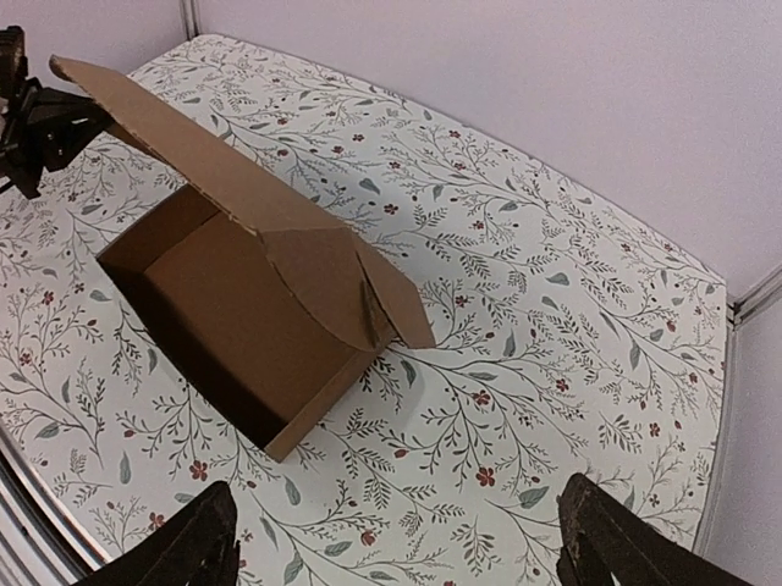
approach-axis distance from the fingertips to the cardboard seen at (262, 296): 0.302 metres
lateral correction for the cardboard seen at (262, 296): left
